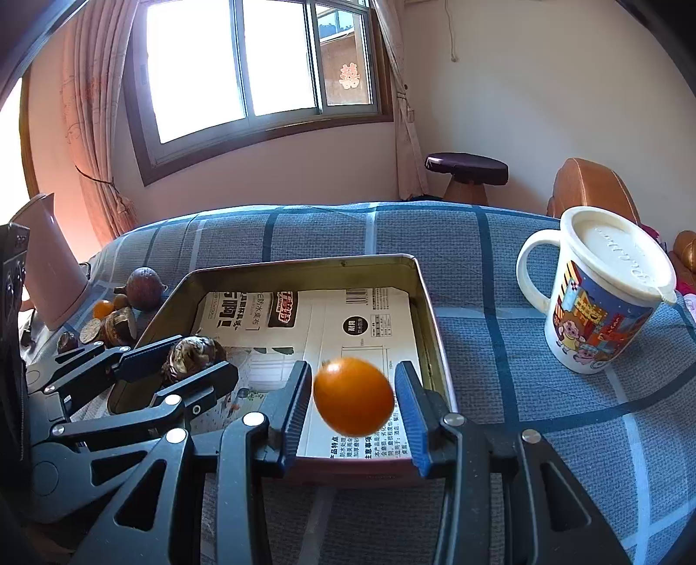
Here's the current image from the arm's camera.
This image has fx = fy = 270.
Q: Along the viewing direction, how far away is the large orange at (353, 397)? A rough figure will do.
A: roughly 11 centimeters
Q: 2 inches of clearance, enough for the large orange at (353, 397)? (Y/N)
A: Y
